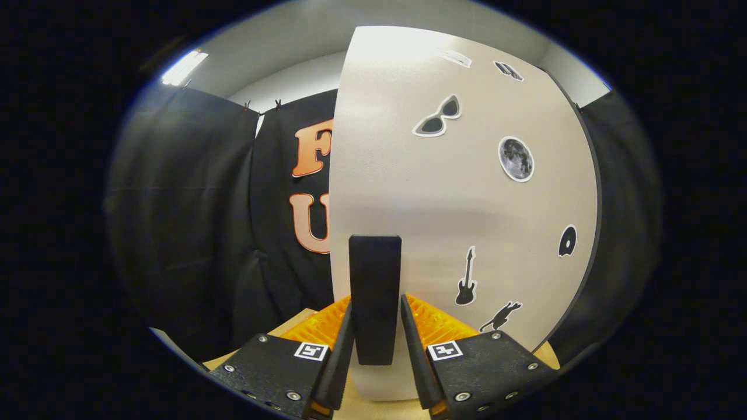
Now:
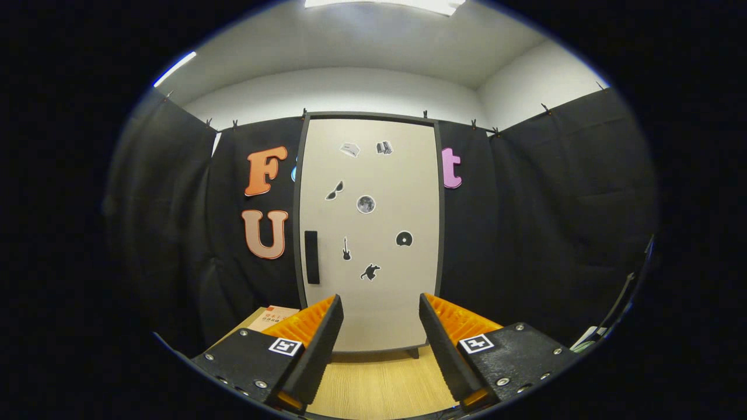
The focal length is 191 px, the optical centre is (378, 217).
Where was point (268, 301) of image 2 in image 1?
[317, 300]
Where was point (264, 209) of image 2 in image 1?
[316, 193]
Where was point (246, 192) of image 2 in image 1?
[294, 173]
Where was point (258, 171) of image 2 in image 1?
[308, 148]
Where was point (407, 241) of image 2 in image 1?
[565, 238]
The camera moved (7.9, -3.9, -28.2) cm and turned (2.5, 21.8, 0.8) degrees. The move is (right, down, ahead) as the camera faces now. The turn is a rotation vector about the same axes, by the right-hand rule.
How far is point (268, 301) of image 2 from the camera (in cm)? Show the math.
Match in image 1: (317, 300)
Lens distortion: too large to triangulate
Depth by eye ≈ 96.4 cm
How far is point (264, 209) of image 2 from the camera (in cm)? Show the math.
Match in image 1: (316, 193)
Lens distortion: too large to triangulate
Depth by eye ≈ 96.2 cm
